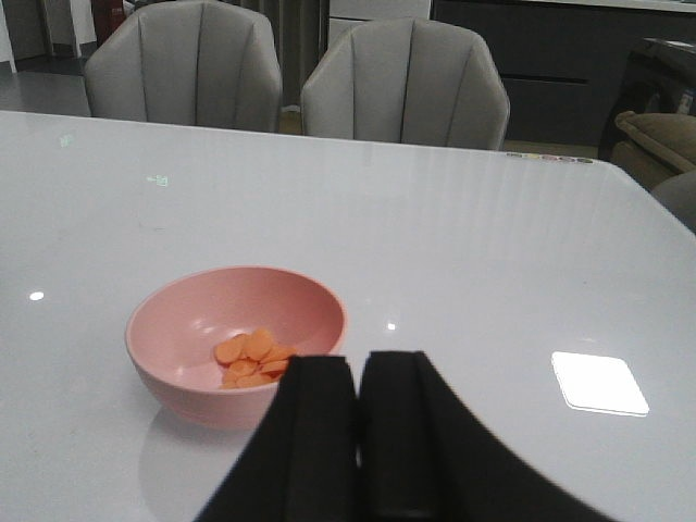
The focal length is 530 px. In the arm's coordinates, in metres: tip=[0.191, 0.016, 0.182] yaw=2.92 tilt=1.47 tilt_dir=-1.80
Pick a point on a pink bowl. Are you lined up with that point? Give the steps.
Pink bowl: pixel (213, 305)
Where the gripper would land, going straight down: (358, 395)
Offset right in the picture ~ -0.097 m
Offset up in the picture ~ 0.240 m
Picture right, in the arm's axes = (cos(yaw), sin(yaw)) = (cos(2.92), sin(2.92)) = (-0.976, 0.220)
Picture up, in the arm's axes = (-sin(yaw), cos(yaw)) = (-0.220, -0.976)
Move = offset right * picture right + offset up * picture up = -0.097 * (-0.976, 0.220) + 0.240 * (-0.220, -0.976) = (0.042, -0.256) m
New position = tip + move = (0.191, 0.016) + (0.042, -0.256) = (0.233, -0.240) m
Length of the move = sqrt(0.042**2 + (-0.256)**2) = 0.259 m
Lined up (within 0.02 m)? 0.259 >= 0.02, so no
